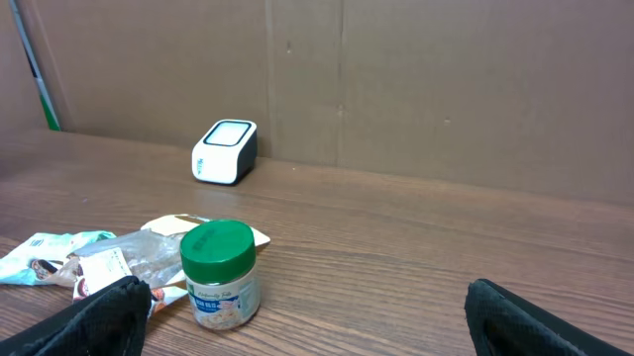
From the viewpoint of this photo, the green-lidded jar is 28.8 cm away.
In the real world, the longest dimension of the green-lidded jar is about 10.0 cm.
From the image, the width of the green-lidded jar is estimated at 6.0 cm.
